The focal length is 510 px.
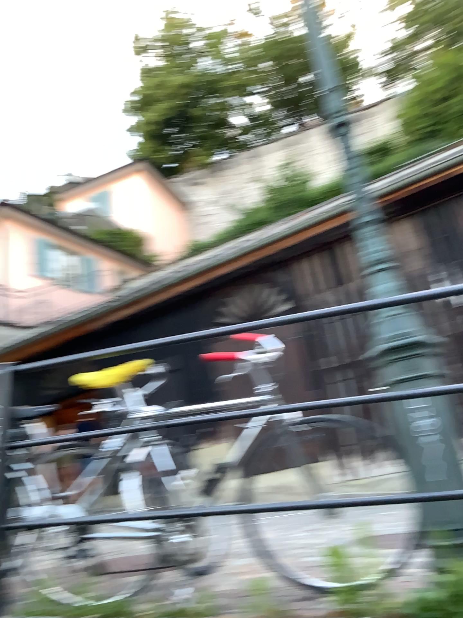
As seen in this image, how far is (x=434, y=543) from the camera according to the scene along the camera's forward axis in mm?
1663

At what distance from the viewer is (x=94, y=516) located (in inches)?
80.6

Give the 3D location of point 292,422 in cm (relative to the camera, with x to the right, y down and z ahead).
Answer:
(23, 44, 189)

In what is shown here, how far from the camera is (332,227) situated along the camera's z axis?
2.20 meters

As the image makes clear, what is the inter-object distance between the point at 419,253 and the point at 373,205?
31cm

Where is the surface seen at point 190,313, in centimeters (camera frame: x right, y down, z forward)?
(-16, 5, 209)

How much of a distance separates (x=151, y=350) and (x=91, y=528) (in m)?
0.81

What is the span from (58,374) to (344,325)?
3.78ft

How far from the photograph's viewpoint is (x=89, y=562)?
2883 millimetres

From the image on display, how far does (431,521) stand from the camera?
171 cm

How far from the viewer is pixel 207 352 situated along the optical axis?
1837mm

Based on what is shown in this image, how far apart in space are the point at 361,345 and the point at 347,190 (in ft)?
2.32

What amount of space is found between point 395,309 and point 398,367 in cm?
21

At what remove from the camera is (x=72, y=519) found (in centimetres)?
212

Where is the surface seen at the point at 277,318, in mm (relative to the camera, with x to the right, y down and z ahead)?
(169, 58, 1853)

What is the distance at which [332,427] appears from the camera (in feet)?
6.22

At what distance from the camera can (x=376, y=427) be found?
1.85 m
